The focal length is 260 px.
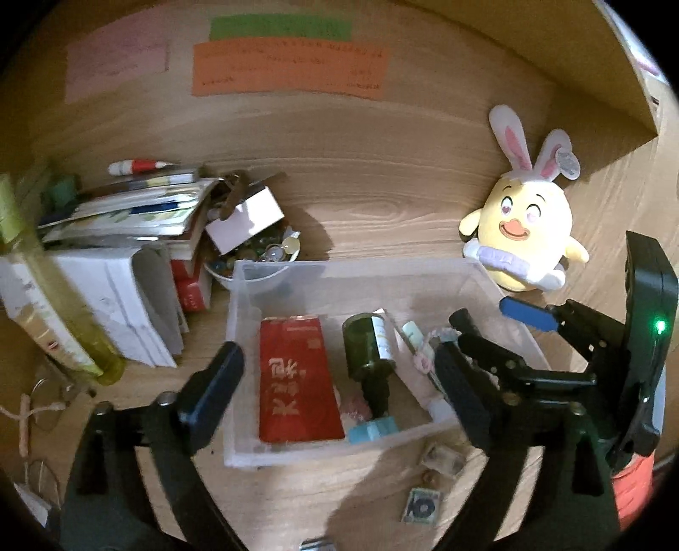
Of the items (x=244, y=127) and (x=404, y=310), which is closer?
(x=244, y=127)

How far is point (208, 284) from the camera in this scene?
0.856 ft

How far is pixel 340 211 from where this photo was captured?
1.116 feet

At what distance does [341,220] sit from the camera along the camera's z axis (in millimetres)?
349

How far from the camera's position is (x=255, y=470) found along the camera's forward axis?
0.508 ft

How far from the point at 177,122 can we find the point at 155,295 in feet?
0.602

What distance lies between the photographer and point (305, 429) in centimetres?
14.6

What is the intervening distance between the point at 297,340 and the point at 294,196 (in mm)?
178

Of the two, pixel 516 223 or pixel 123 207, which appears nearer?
pixel 123 207

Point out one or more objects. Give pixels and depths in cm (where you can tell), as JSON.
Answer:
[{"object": "dark green bottle", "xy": [367, 348], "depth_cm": 20.9}, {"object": "red envelope", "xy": [297, 382], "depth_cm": 18.5}, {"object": "clear plastic bin", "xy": [251, 297]}]

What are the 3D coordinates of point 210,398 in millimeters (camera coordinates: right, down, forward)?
(-45, 43, 75)

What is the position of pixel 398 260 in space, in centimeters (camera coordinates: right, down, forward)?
(5.7, -1.4, 25.0)

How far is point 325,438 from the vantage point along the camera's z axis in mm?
140

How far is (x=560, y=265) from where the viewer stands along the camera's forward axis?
29.6 centimetres

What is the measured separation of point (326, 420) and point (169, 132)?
0.311 m

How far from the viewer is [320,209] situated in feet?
1.084

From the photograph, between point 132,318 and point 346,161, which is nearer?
point 132,318

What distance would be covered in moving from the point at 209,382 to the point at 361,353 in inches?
5.83
